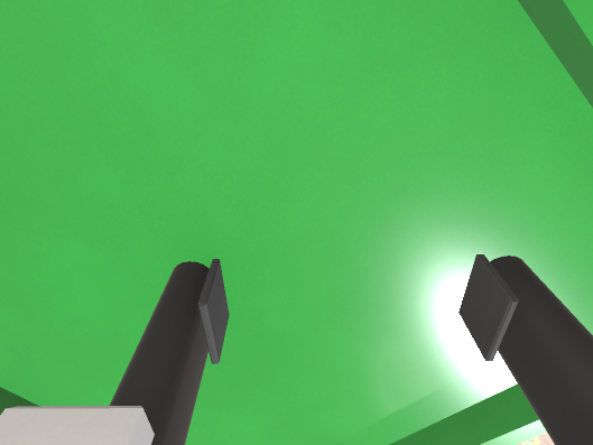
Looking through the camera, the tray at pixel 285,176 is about 8.7 cm away.
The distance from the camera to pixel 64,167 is 8.9 cm.
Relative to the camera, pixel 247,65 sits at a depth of 7.5 cm.
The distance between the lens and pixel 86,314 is 11.5 cm.
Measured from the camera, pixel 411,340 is 11.4 cm away.
